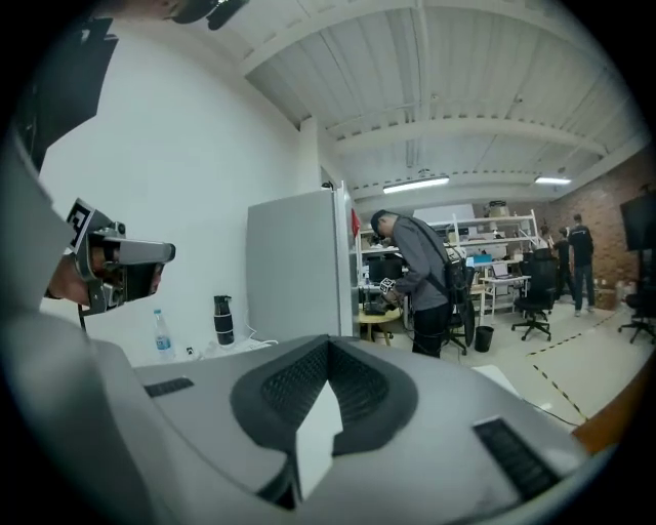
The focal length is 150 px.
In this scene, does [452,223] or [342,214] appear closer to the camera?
[342,214]

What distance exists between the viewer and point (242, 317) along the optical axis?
2.712 feet

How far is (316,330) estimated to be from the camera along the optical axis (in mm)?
678

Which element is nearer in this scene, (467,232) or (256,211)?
(256,211)

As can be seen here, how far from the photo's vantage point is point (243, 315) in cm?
83.7

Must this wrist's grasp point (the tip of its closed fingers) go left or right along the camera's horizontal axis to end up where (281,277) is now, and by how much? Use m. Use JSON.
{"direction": "left", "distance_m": 0.216}

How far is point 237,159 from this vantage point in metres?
0.841

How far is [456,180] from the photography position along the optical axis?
8.165 ft

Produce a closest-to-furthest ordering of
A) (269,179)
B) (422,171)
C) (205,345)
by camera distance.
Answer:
(205,345) < (269,179) < (422,171)

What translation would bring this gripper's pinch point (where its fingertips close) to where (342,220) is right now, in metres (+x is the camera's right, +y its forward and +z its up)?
(0.075, 0.545, 0.220)

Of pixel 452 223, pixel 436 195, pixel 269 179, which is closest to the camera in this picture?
pixel 269 179

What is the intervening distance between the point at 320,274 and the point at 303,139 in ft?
5.404

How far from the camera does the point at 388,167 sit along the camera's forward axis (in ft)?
8.404

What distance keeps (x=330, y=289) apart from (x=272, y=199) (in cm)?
88.8

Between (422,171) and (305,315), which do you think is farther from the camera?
(422,171)

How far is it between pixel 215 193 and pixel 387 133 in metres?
2.118

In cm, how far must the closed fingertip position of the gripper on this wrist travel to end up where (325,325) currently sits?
61.0

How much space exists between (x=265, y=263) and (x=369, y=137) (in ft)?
6.977

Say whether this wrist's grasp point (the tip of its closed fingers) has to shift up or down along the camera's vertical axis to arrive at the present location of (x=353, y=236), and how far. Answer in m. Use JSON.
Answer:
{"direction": "up", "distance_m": 0.180}

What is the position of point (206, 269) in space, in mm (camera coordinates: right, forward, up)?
(-611, 670, -48)

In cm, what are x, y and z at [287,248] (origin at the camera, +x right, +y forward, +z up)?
(-19.1, 73.2, 5.4)

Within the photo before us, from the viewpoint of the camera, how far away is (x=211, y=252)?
70.5 cm

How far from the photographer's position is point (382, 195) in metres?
3.468

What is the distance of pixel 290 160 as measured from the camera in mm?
1371

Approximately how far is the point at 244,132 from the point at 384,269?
2961 mm

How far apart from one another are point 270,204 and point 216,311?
620mm

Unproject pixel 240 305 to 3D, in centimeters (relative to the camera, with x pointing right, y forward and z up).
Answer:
(-51.2, 82.8, -26.8)
